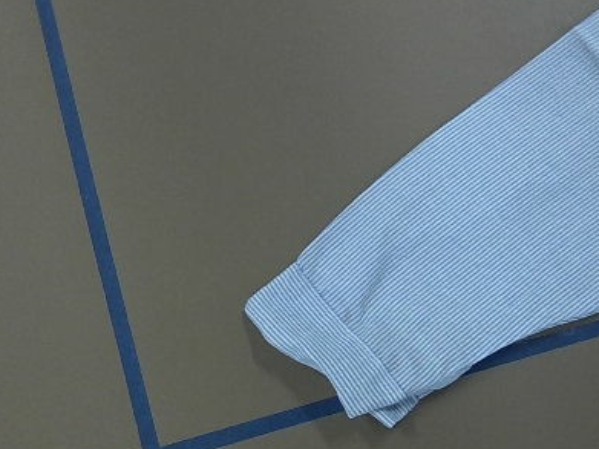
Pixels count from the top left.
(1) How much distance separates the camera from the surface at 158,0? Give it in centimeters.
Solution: Maybe 48.3 cm.
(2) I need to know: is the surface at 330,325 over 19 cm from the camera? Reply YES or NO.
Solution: YES
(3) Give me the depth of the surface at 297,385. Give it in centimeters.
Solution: Depth: 43.0 cm.
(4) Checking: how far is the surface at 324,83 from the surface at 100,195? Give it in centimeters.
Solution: Close to 15.9 cm.
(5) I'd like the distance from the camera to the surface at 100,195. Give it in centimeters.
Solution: Estimated at 45.5 cm.
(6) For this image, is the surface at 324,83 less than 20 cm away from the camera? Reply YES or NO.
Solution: NO
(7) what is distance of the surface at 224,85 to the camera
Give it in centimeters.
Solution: It's roughly 47.1 cm from the lens.
